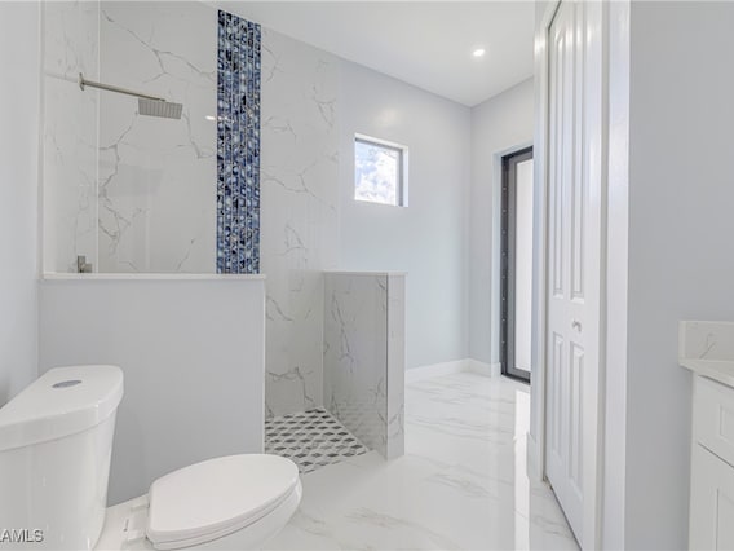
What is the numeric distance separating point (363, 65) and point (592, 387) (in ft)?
9.73

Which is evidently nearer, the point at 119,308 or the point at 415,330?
the point at 119,308

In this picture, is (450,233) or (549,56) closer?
(549,56)

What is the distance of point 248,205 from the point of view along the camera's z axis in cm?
255

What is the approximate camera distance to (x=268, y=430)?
2.41 metres

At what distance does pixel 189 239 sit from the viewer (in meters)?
2.37

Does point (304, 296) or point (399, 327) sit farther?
point (304, 296)

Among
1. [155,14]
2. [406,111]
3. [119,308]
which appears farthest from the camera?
[406,111]

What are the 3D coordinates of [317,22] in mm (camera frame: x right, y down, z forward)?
(-347, -1758, 2529)

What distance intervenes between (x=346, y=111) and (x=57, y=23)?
1.95 metres

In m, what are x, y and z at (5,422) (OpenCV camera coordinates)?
(-0.68, 0.28, 0.68)

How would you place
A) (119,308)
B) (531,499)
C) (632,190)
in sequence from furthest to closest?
1. (531,499)
2. (119,308)
3. (632,190)

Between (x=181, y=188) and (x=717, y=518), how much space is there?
9.03 ft

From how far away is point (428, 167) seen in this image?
3568 millimetres

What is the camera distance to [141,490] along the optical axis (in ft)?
4.55

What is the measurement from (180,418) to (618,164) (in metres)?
1.75

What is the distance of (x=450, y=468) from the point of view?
1.91 metres

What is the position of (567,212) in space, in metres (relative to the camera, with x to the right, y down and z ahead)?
(0.83, -0.26, 1.49)

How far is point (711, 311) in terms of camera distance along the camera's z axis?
38.4 inches

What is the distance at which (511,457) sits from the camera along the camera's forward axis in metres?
2.04

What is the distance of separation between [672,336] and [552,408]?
83 cm

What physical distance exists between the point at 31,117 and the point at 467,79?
314cm

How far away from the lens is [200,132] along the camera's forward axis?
2.39 metres
